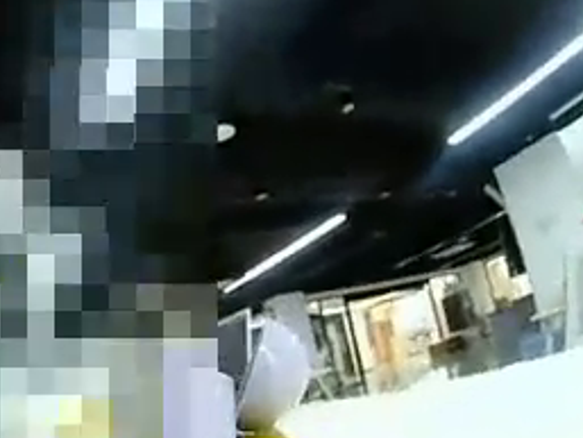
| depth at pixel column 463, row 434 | 23 inches. |
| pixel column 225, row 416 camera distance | 4 inches. |
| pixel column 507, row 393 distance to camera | 30 inches. |
